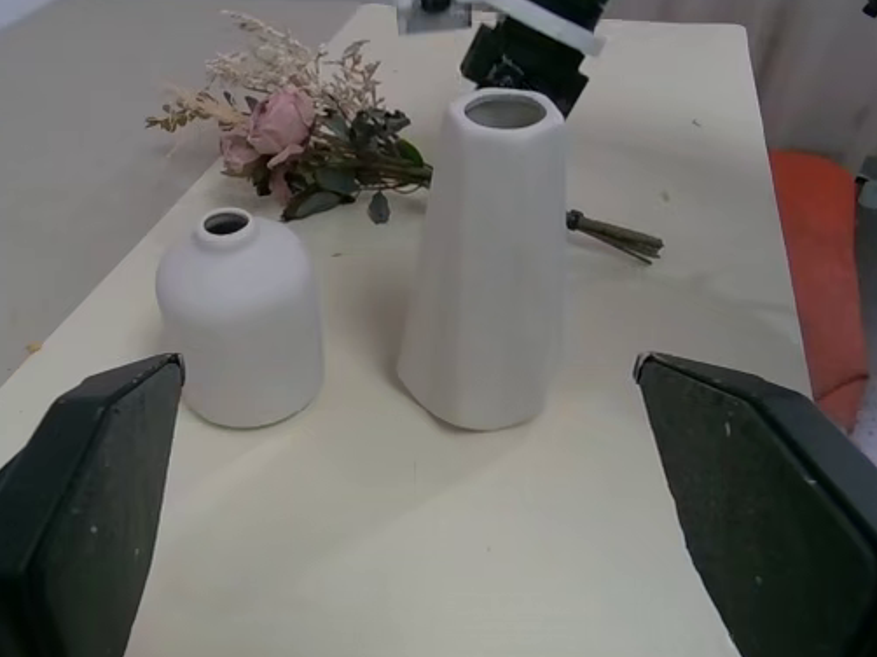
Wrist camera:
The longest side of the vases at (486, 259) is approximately 5.7 in.
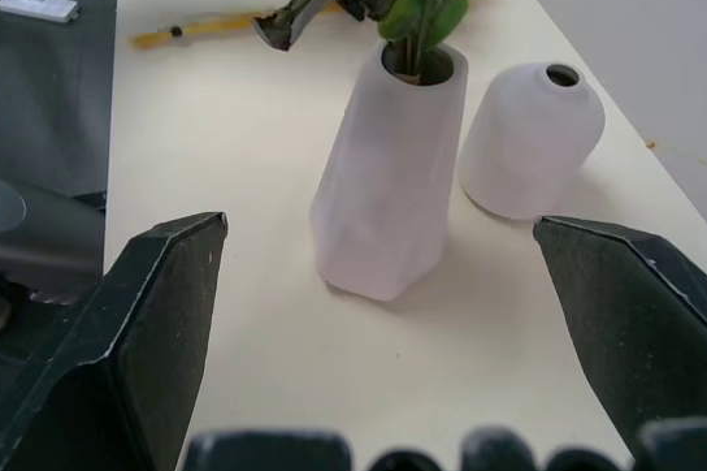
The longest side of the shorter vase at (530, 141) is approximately 4.0 in.
